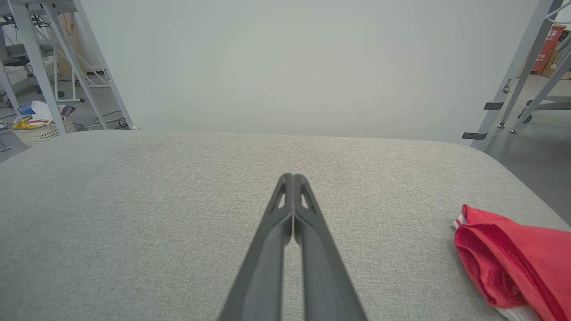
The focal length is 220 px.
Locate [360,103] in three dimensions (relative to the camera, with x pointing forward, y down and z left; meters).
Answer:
(0.630, -0.161, -0.218)

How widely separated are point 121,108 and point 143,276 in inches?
31.78

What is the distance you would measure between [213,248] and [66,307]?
0.505 feet

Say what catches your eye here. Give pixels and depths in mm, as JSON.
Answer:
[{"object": "garment", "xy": [512, 262], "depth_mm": 184}]

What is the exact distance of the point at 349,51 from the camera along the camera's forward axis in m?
0.561

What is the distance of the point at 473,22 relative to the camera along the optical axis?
47.4 cm

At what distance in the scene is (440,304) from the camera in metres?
0.202

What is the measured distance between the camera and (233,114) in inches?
28.82

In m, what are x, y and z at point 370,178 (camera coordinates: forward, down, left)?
(0.348, 0.030, -0.135)

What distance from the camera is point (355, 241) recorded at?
0.255 meters

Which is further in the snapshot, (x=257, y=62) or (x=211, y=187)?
(x=257, y=62)

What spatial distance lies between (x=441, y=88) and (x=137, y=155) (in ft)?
2.423

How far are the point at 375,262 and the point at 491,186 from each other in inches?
10.26

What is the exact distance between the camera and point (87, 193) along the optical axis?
0.335m

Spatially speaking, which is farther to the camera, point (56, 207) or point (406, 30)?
point (406, 30)

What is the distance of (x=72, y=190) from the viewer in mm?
342

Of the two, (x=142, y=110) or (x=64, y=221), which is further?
(x=142, y=110)

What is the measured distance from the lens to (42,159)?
1.431 feet
